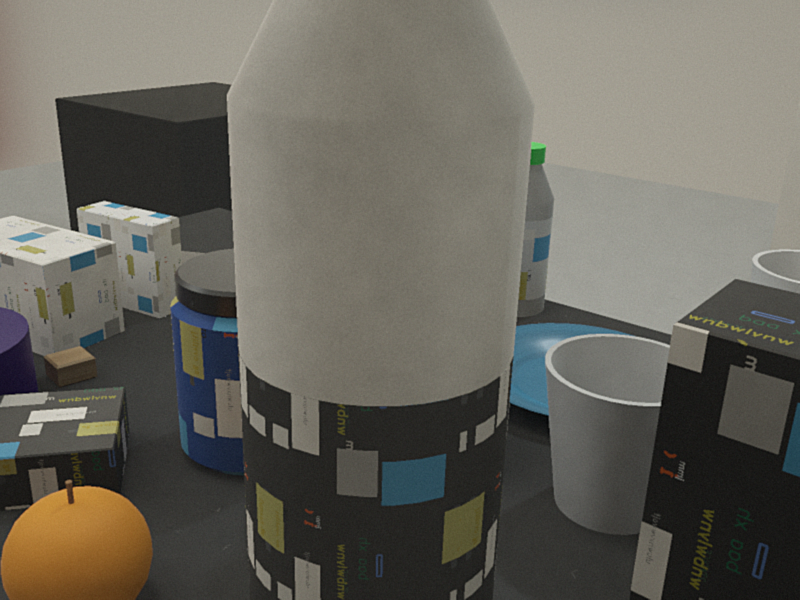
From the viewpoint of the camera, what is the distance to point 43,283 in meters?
0.578

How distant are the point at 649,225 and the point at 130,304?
383.9 centimetres

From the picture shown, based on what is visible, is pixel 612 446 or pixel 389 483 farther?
pixel 612 446

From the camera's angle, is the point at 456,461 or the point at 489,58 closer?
the point at 489,58

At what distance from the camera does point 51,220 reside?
13.127 ft

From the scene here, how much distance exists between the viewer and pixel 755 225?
4268 millimetres

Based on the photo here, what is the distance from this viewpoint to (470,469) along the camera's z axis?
9.90 inches

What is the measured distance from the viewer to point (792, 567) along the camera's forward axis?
28.6 cm

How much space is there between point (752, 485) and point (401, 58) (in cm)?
19.0

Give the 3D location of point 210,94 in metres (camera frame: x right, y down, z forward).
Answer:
(-0.620, -0.673, 2.752)

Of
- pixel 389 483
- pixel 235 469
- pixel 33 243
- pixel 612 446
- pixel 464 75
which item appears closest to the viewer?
pixel 464 75

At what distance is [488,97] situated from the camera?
0.700 feet

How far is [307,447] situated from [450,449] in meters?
0.041

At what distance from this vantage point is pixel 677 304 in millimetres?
3207

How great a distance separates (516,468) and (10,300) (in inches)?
14.98

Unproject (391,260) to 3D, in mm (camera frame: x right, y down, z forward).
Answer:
(-2, -10, 216)

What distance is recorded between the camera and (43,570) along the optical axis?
0.332 metres
